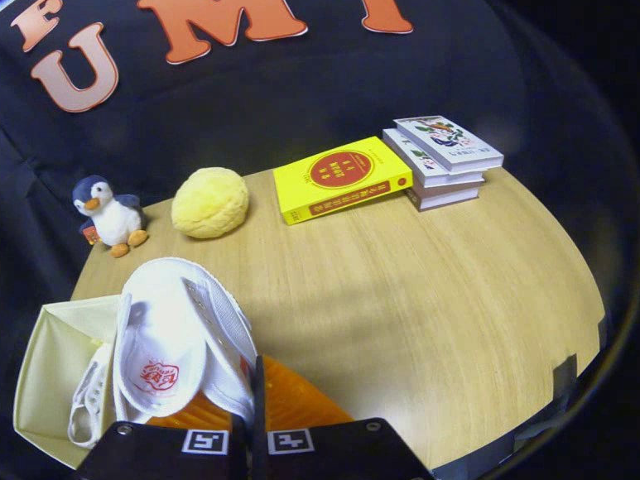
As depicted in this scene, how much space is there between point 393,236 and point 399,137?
309mm

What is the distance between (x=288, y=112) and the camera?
2.059 feet

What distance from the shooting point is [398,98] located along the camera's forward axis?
62.8 centimetres

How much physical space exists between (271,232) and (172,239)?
9.14 inches

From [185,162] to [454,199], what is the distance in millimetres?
700

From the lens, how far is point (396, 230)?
479 millimetres

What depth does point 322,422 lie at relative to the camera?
0.077 metres

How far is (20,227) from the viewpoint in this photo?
505 millimetres

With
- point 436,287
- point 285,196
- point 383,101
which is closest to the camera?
point 436,287

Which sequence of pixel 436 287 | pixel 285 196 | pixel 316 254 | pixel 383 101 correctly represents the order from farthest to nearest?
pixel 383 101 → pixel 285 196 → pixel 316 254 → pixel 436 287

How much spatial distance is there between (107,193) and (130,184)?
11.46 inches

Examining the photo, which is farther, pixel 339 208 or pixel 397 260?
pixel 339 208

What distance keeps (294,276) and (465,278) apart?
0.284 meters

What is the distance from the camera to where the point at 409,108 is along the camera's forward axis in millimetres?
649

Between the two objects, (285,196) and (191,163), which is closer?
(285,196)

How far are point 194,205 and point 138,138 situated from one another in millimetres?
398

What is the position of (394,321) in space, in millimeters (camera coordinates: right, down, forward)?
(110, 127, 359)

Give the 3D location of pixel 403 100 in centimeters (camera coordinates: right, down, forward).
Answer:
(25.8, -42.8, 63.3)

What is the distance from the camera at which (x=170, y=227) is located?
0.571 m

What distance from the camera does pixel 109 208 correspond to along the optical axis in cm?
47.1

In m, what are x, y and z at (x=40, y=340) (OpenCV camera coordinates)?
(-0.368, 0.164, 0.195)

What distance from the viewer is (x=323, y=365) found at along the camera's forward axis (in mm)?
325

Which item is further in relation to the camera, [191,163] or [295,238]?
[191,163]
